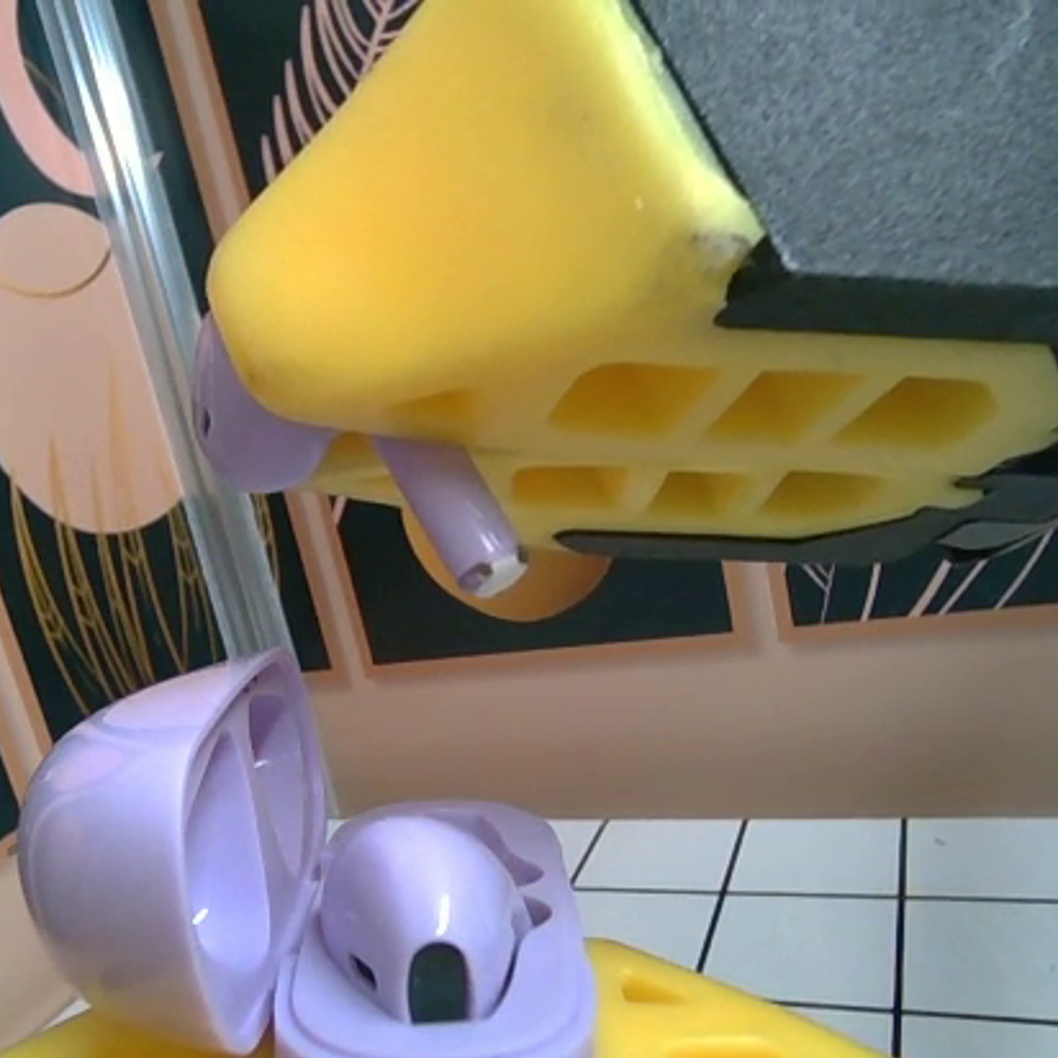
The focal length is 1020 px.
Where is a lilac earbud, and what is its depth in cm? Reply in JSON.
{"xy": [424, 918], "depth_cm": 6.2}
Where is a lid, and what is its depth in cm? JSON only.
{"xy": [173, 815], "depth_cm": 6.4}
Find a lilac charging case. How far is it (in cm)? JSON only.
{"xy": [186, 884], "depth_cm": 6.3}
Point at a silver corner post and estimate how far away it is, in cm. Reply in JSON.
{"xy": [111, 142], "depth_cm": 80.0}
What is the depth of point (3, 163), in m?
0.732
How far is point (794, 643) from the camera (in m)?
0.718
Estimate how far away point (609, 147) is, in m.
0.066
